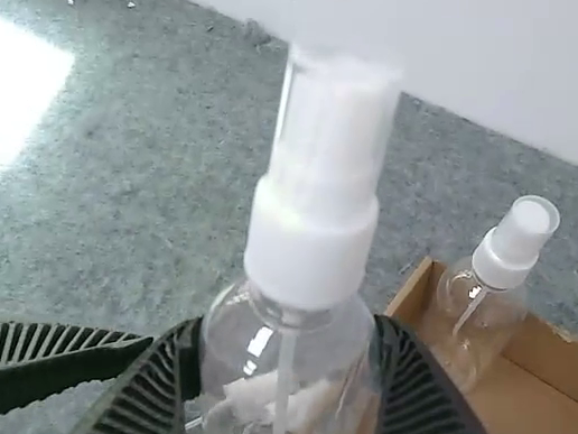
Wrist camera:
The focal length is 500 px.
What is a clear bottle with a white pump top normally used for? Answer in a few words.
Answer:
Spraying liquid as a mist
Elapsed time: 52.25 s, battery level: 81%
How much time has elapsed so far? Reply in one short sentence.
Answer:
52.25 seconds have elapsed.
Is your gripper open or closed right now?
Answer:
It is closed around a clear bottle.
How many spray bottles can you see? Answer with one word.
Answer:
Two
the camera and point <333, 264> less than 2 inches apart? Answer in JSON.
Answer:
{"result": false}
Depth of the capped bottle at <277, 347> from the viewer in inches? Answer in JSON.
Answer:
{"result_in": 4.3}
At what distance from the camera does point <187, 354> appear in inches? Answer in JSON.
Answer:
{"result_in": 4.5}
